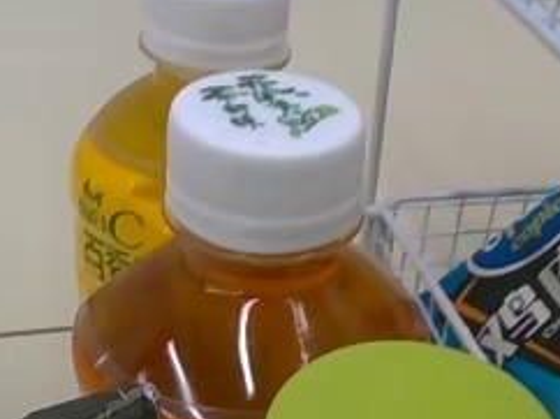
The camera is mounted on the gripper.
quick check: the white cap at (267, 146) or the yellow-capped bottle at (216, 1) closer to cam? The white cap
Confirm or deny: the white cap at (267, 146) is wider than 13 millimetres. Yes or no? Yes
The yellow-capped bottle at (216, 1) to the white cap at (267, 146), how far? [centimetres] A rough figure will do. Around 6 centimetres
